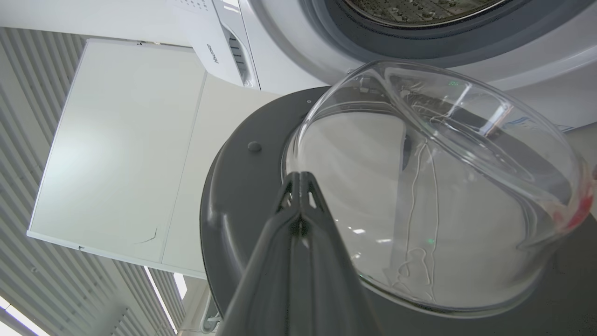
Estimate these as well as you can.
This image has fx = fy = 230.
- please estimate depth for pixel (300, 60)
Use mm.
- I'd say 412 mm.
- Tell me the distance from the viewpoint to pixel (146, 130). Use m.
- It's about 1.071 m away.
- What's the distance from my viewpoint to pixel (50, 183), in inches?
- It's about 40.9 in away.
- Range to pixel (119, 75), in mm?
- Roughly 1125 mm from the viewpoint.
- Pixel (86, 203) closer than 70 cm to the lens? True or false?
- false
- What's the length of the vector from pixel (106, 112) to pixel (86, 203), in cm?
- Straight line: 43.6 cm.
